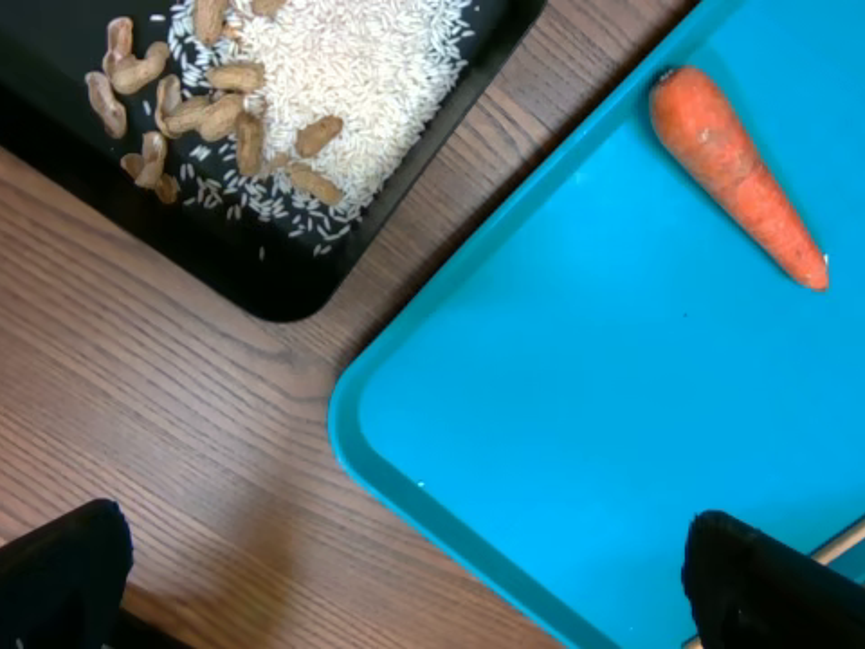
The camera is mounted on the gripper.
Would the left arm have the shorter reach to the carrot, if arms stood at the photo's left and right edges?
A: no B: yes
A: no
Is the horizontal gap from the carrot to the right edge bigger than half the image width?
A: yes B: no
B: no
